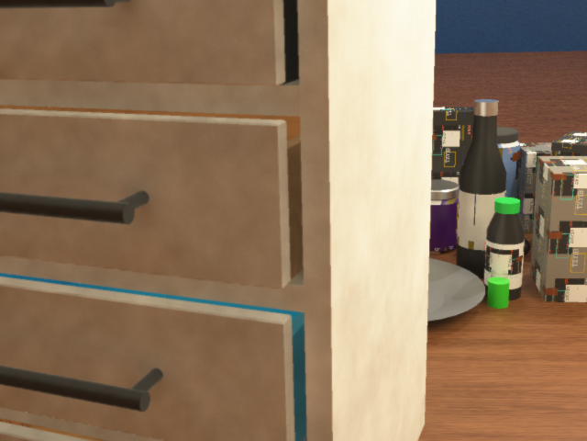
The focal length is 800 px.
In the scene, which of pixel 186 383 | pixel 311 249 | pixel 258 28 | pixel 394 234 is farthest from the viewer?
pixel 394 234

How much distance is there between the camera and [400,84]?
526 mm

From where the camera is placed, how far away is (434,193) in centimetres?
112.6

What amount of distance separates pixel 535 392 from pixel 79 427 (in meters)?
0.448

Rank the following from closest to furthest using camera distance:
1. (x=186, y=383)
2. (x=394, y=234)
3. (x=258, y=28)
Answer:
1. (x=258, y=28)
2. (x=186, y=383)
3. (x=394, y=234)

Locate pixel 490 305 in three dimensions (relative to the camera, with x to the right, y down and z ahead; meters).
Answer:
(0.238, 0.103, 0.964)

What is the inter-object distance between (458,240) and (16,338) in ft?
2.286

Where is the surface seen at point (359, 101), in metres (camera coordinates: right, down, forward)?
(0.036, -0.066, 0.439)

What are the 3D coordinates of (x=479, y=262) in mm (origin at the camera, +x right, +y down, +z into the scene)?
(245, 55, 1050)

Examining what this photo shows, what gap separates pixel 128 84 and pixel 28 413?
0.239 meters

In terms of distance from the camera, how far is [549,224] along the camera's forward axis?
94.9 centimetres

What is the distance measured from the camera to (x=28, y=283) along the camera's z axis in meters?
0.488

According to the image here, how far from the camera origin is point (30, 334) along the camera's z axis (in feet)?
1.608

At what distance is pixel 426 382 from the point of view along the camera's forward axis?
78.9 cm

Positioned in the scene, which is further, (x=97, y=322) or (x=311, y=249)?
(x=97, y=322)

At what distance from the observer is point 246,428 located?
1.478 feet

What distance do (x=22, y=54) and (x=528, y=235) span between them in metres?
0.948

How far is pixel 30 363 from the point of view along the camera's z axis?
1.630 feet

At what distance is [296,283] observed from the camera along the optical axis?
429mm

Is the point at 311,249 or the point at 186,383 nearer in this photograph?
the point at 311,249

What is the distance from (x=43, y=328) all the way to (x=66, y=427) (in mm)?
77

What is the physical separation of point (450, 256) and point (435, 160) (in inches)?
6.02

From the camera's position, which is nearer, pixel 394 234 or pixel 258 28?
pixel 258 28
